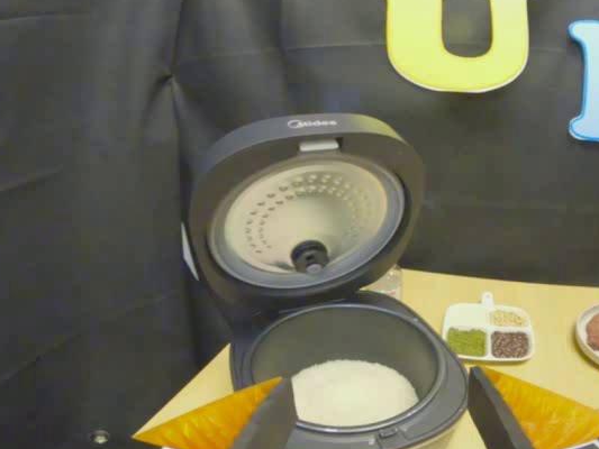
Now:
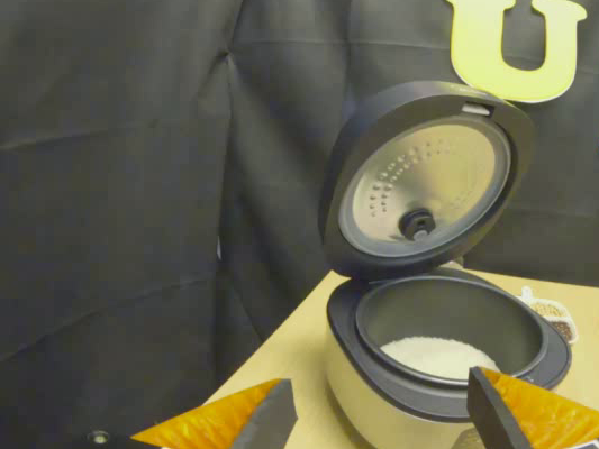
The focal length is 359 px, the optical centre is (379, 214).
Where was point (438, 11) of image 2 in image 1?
[373, 4]
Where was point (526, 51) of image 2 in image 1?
[470, 35]
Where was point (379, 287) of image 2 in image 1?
[283, 318]
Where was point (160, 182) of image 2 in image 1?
[120, 210]
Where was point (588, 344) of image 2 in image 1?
[547, 359]
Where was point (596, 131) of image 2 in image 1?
[561, 115]
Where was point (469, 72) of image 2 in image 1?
[408, 66]
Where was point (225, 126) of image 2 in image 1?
[178, 146]
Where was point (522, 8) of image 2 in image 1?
out of view
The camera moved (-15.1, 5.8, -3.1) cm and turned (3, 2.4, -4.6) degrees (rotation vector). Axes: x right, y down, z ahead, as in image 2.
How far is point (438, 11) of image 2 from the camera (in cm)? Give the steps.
In image 1: (373, 4)
Lens distortion: too large to triangulate
Estimated depth ≈ 75.4 cm
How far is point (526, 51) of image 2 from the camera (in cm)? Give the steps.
In image 1: (470, 35)
Lens distortion: too large to triangulate
Estimated depth ≈ 72.8 cm
